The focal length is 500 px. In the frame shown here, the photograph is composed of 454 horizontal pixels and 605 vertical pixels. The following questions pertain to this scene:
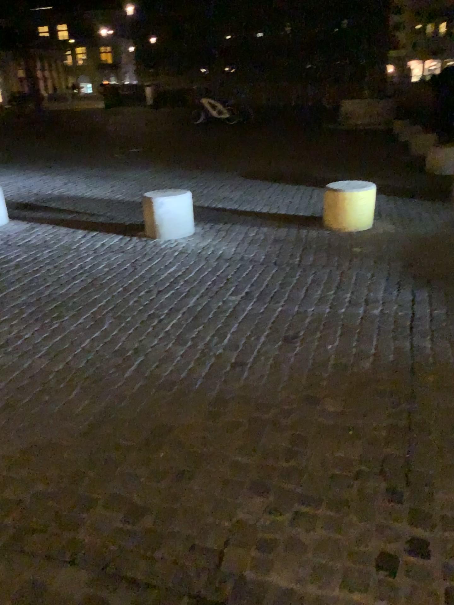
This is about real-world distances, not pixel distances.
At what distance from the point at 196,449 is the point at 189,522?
1.24 ft

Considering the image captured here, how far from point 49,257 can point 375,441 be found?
11.5 ft

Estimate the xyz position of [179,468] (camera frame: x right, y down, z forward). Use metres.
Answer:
(-0.18, 0.69, 2.01)

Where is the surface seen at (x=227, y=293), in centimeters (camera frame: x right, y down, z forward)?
(1, -2, 367)

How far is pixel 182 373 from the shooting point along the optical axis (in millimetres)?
2654

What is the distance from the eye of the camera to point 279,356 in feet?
9.12

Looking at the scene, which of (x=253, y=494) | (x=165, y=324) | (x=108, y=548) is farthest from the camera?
(x=165, y=324)

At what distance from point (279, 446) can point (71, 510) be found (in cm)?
85

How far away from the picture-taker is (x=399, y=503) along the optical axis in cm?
180

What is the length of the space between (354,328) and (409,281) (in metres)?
1.00

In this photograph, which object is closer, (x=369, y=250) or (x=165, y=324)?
(x=165, y=324)

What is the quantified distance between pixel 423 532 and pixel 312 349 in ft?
4.16

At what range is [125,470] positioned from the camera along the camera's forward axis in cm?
200

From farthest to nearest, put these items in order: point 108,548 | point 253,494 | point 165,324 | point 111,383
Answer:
point 165,324
point 111,383
point 253,494
point 108,548

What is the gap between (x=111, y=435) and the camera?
221cm

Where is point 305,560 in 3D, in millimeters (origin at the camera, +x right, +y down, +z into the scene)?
(253, 848, 1610)

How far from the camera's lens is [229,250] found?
4723 mm

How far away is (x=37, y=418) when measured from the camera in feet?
7.64

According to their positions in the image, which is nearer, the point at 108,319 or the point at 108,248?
the point at 108,319

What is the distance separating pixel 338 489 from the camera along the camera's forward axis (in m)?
1.87

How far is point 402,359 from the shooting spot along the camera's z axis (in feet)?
8.90

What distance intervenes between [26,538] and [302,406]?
1.26 metres

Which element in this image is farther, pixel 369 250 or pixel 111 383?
pixel 369 250
